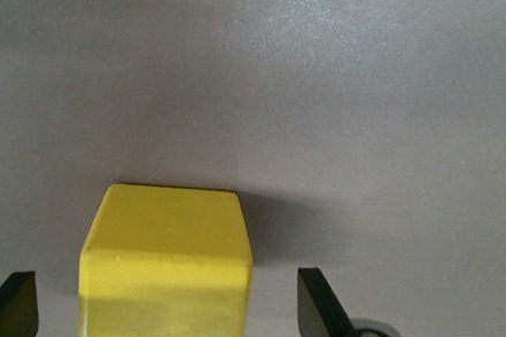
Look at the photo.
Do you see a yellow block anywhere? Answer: Yep.
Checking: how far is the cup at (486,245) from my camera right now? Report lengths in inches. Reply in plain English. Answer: I can't tell, because I don't see any cup.
